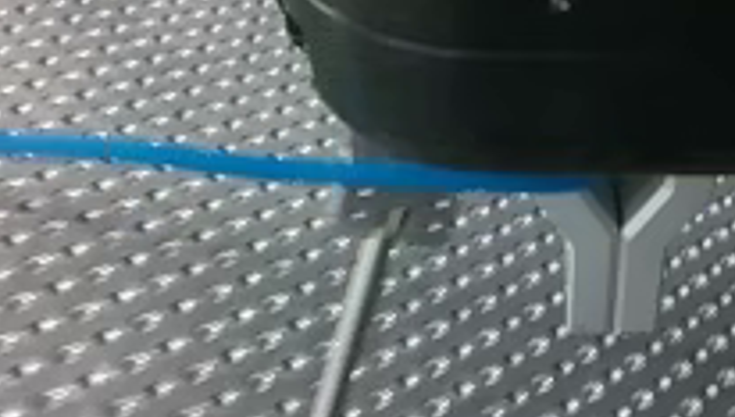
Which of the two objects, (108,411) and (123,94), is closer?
(108,411)

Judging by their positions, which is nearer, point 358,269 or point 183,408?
point 358,269

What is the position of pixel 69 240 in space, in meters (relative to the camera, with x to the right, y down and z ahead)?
(-0.105, 0.012, 0.407)

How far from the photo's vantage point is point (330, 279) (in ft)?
1.384

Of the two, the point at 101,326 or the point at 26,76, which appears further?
the point at 26,76

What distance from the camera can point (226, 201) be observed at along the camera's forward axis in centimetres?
44.4

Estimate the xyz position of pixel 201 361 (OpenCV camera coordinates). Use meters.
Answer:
(-0.054, 0.051, 0.371)

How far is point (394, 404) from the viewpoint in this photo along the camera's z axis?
370mm

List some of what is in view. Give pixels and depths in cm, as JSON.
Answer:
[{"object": "thin post", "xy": [340, 361], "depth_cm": 30.3}]

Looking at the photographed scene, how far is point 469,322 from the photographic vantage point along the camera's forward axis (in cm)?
41.2

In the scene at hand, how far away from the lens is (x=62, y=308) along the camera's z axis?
14.94 inches

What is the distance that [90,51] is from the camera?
51.3 cm

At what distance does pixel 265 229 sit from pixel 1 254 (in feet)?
0.306

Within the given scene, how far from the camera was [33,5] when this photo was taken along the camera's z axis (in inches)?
21.07

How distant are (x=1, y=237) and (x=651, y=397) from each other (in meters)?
0.241

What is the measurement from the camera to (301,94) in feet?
1.709

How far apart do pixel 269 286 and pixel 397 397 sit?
0.067 m

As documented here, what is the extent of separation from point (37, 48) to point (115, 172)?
0.314 ft
